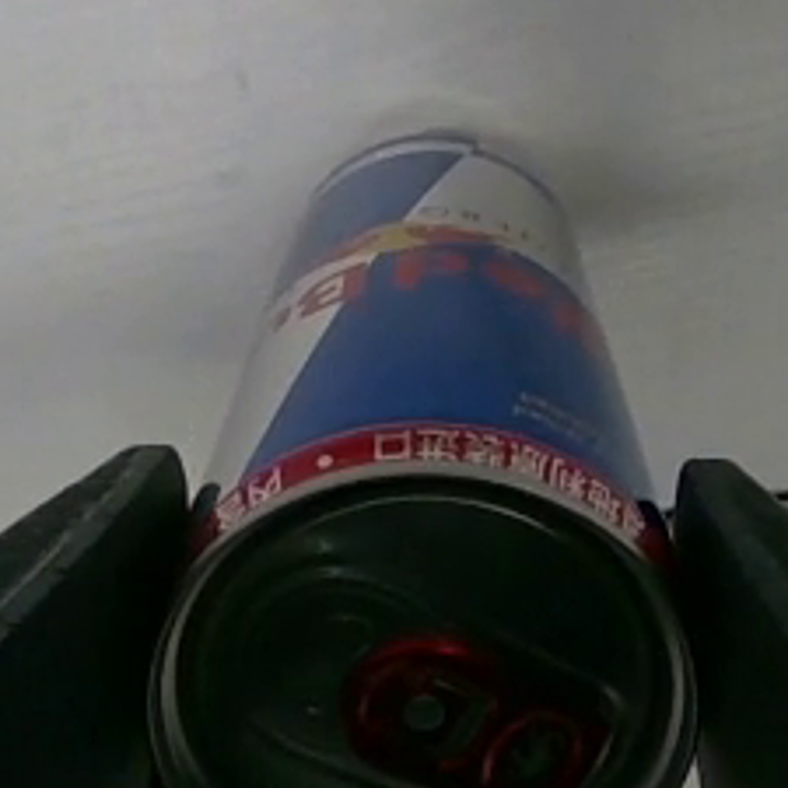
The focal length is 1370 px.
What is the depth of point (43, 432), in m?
0.266
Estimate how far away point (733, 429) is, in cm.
26.0
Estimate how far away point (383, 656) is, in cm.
12.4
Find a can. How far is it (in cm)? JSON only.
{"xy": [422, 688], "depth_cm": 12.5}
